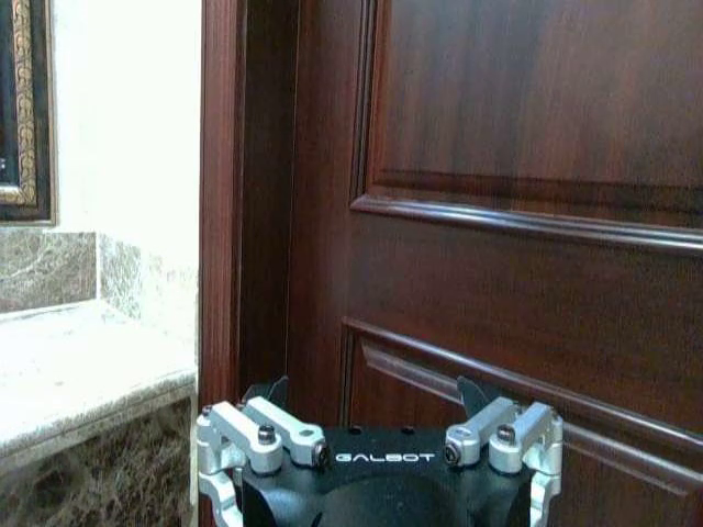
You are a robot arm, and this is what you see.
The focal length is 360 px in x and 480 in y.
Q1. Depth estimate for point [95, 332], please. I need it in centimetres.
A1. Approximately 61.7 centimetres.

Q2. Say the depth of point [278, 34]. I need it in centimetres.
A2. Approximately 52.0 centimetres.

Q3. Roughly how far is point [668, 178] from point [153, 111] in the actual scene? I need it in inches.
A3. Approximately 28.6 inches.

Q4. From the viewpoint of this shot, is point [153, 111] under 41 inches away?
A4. Yes.

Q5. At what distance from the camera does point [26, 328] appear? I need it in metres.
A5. Approximately 0.603 metres.

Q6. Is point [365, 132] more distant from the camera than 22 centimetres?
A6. Yes.

